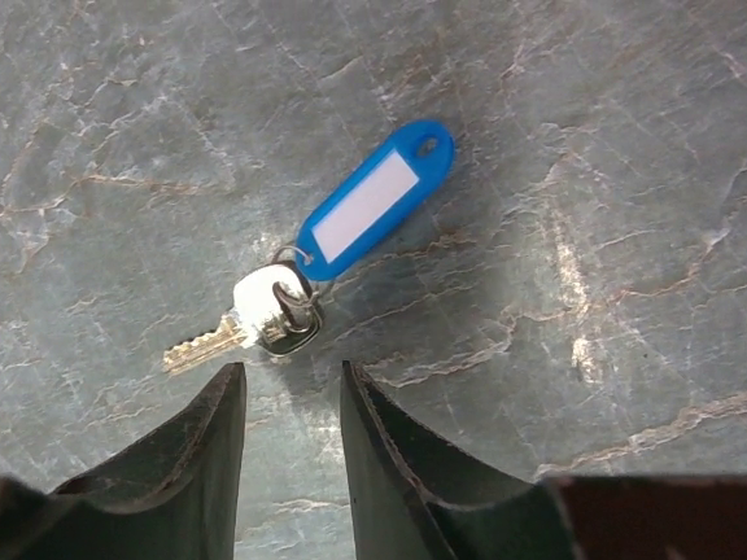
A horizontal line sweeps up the photo from the bottom edge. Which of the blue plastic tag near <388, 187> or the small silver key near <272, 318> does it touch first? -> the small silver key
In the horizontal range covered by the blue plastic tag near <388, 187> and the small silver key near <272, 318>, is the blue plastic tag near <388, 187> at the left or right end? -> right
Slicing the image top to bottom at a point between the blue plastic tag near <388, 187> and the small silver key near <272, 318>, would the blue plastic tag near <388, 187> be in the left or right half? -> right
